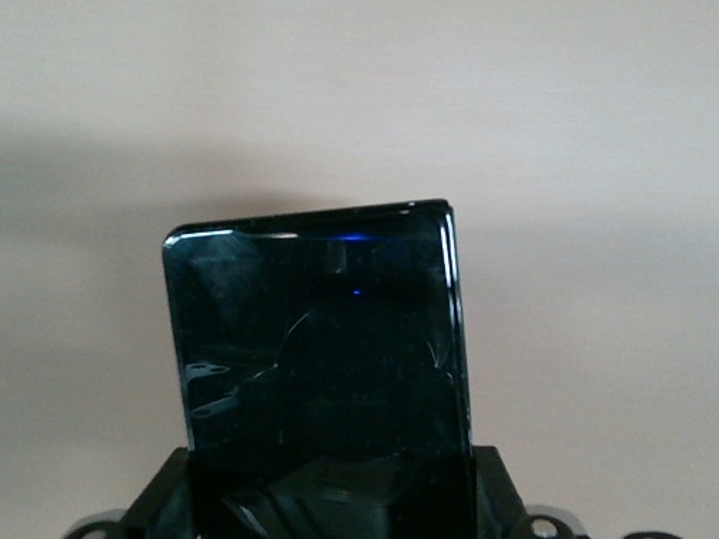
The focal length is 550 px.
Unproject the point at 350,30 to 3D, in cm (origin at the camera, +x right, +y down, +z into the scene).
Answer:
(-0.3, -8.3, 18.9)

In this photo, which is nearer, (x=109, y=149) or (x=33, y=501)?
(x=109, y=149)

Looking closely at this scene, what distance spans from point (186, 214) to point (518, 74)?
0.13 meters

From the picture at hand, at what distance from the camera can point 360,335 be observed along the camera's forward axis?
13.2 cm

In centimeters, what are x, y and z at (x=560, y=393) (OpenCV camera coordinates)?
(8.7, 5.3, 23.4)

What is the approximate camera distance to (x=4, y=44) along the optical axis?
0.575ft

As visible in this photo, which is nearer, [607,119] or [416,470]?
[416,470]

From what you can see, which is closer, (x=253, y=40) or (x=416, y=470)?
(x=416, y=470)

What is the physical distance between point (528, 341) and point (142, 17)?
0.611 ft

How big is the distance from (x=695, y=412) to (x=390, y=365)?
0.627ft

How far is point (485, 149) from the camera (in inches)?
8.09

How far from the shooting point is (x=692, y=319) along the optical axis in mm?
236

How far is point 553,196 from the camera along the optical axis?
0.701 feet

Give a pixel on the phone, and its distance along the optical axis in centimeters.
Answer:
(319,365), 13.3 centimeters

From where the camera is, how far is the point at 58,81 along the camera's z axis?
18.0 centimetres

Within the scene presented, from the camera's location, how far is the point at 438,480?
134mm

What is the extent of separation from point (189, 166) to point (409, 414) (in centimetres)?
11.6

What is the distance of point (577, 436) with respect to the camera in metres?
0.24
